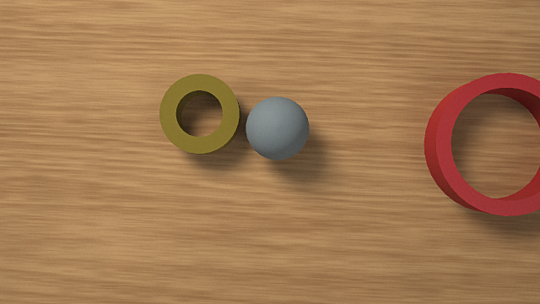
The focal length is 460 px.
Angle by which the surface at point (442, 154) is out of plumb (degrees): 89
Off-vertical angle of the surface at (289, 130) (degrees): 67
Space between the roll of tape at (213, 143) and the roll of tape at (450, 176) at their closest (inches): 5.2
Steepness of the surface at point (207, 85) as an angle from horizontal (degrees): 0
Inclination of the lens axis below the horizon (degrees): 88
